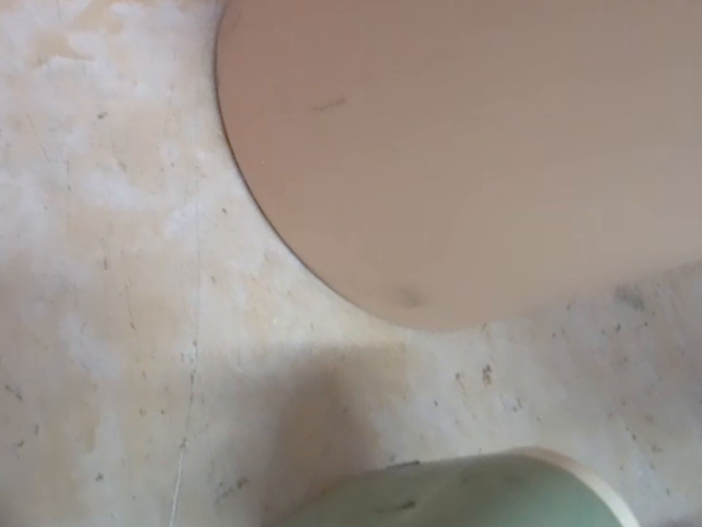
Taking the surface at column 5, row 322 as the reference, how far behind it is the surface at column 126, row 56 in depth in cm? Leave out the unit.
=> 6.7
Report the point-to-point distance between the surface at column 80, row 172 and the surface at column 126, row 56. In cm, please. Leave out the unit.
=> 5.7
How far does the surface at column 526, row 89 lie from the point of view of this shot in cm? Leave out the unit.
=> 18.6
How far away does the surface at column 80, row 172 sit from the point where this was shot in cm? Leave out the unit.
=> 20.9
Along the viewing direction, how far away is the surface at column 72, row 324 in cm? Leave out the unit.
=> 18.9
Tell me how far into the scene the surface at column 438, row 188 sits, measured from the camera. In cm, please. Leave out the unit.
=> 21.6
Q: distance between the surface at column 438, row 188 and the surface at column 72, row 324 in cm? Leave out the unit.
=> 12.4
